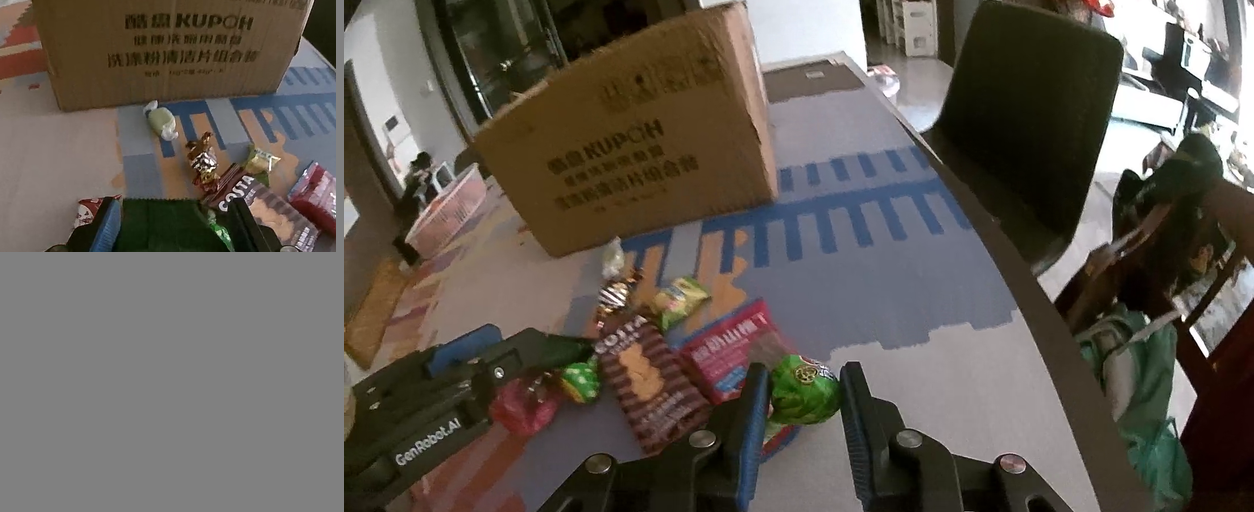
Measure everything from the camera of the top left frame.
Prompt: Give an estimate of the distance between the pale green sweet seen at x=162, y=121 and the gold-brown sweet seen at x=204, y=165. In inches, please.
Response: Around 2.3 inches.

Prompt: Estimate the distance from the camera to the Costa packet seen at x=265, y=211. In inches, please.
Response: Depth: 6.6 inches.

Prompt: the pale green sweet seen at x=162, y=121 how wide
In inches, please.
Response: Roughly 0.9 inches.

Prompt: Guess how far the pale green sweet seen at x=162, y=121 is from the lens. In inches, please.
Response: 8.7 inches.

